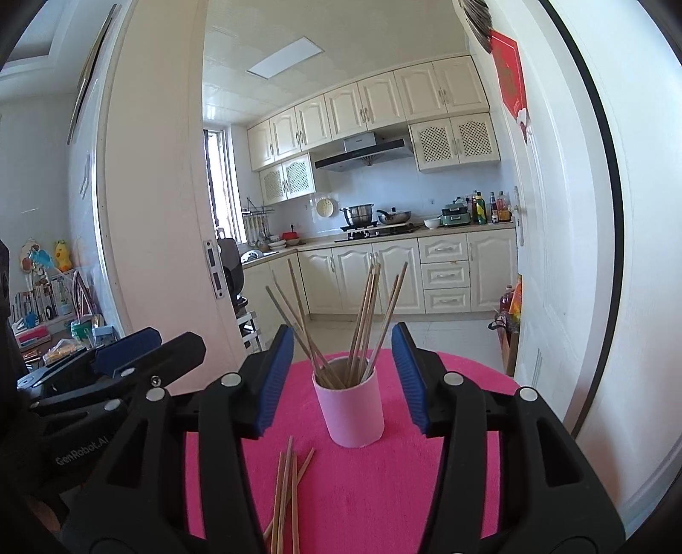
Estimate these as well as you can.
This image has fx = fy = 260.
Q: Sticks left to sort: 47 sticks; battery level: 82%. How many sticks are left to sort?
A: There are 47 sticks left to sort.
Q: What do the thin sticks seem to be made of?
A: They seem to be made of wood or bamboo.
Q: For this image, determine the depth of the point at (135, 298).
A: Approximately 14.8 in.
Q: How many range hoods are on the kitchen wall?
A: Just one
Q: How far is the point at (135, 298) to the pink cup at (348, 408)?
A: approx 16.6 in
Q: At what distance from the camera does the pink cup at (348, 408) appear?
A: 10.6 in, roughly.
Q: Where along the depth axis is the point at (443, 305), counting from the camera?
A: The depth is 81.7 in.
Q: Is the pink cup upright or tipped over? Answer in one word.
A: Upright
